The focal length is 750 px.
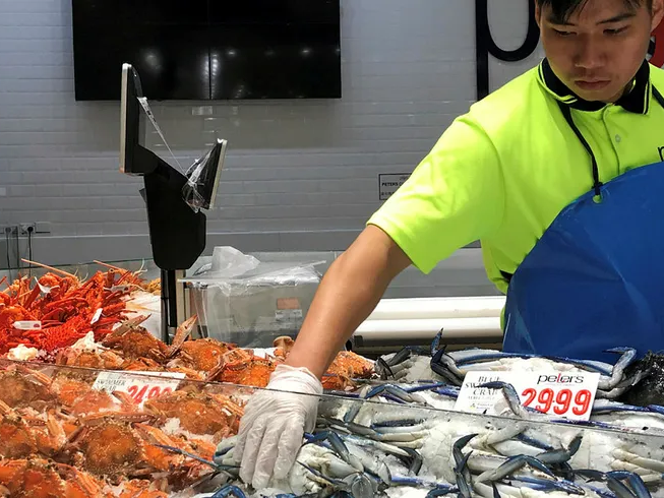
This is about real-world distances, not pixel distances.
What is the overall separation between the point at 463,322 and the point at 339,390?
1169mm

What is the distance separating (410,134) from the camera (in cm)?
537

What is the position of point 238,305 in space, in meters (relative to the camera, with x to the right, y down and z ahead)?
(-0.27, 0.16, 2.15)

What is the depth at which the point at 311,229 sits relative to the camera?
5337 mm

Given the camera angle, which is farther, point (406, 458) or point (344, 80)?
point (344, 80)

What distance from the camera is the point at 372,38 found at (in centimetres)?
532

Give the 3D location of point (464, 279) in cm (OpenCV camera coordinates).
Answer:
(44, 10, 253)

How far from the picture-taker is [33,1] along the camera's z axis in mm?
5086

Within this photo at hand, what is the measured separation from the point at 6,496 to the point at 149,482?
0.20 metres

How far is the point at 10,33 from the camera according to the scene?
5099mm

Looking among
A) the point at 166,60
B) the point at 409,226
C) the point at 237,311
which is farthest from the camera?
the point at 166,60

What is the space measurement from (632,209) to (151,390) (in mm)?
998

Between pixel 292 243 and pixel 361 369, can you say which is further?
pixel 292 243

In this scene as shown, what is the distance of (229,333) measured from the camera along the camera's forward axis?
2.15 metres

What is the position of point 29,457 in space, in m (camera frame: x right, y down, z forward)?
(-0.42, 0.29, 1.01)

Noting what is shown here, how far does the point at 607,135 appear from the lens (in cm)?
149

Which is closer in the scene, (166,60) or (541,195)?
(541,195)

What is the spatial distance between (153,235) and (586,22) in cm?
113

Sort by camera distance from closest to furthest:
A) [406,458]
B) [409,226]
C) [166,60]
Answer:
1. [406,458]
2. [409,226]
3. [166,60]

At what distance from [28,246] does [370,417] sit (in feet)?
15.6

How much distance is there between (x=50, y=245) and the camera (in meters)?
5.20

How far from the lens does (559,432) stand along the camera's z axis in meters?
0.85

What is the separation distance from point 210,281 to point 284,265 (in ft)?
1.22
